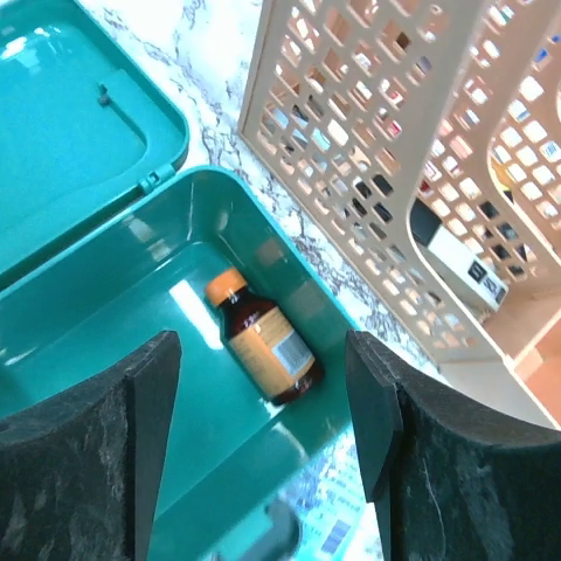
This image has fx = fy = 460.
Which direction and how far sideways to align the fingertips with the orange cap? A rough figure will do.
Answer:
left by 0.03 m
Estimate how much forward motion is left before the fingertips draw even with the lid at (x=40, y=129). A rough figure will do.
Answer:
0.16 m
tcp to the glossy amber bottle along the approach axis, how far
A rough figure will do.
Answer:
0.08 m
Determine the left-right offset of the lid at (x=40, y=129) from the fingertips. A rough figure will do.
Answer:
left by 0.13 m
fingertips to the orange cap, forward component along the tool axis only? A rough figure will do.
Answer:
0.12 m
